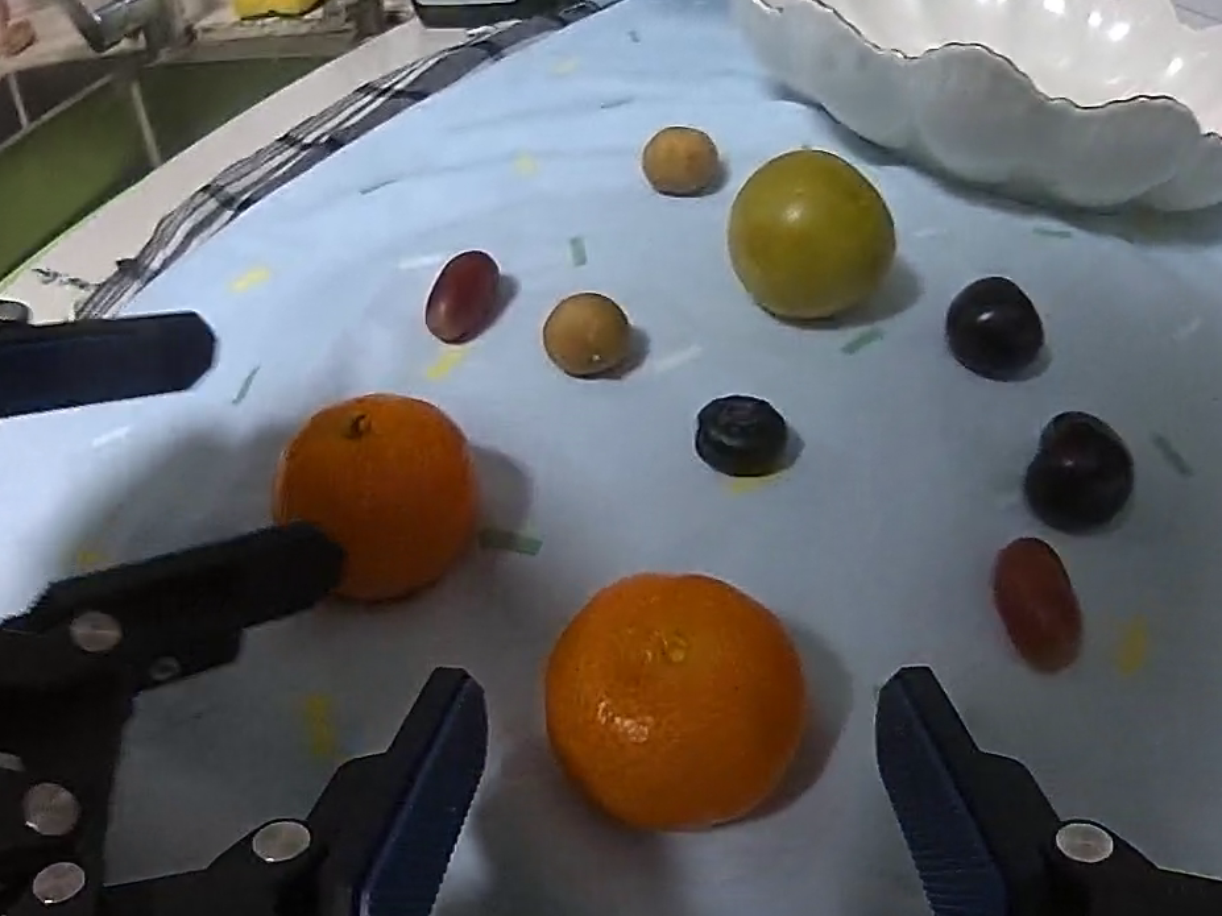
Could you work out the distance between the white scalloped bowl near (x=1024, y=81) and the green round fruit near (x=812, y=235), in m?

Looks like 0.09 m.

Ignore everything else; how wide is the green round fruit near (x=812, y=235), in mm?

Maybe 46 mm.

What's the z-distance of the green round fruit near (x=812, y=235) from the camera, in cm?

That's 21 cm.

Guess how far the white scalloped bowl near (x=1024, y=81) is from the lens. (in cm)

Its depth is about 22 cm.

